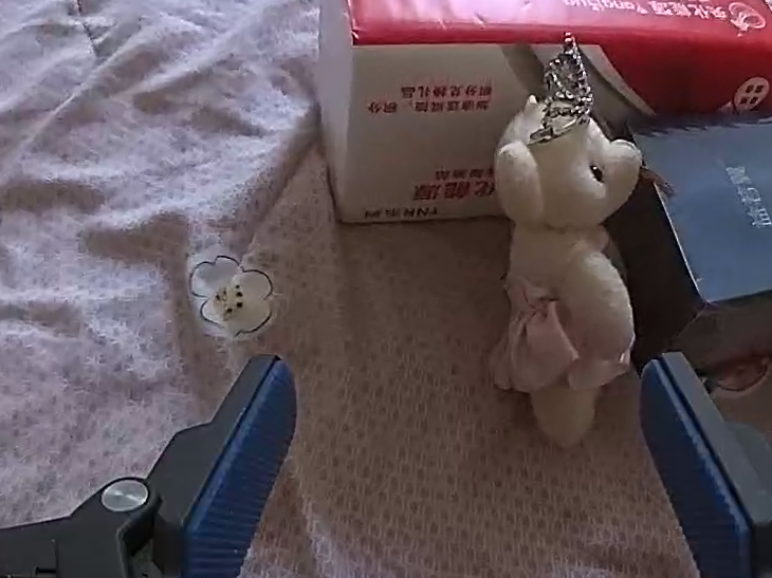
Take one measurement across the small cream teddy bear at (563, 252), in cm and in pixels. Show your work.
Real size ≈ 12.5 cm
Edges: (554, 443), (574, 37)
Size in pixels = √((574 − 554)² + (443 − 37)²) = 406 px
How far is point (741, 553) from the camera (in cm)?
6.7
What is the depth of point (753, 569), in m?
0.065
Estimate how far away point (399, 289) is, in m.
0.222
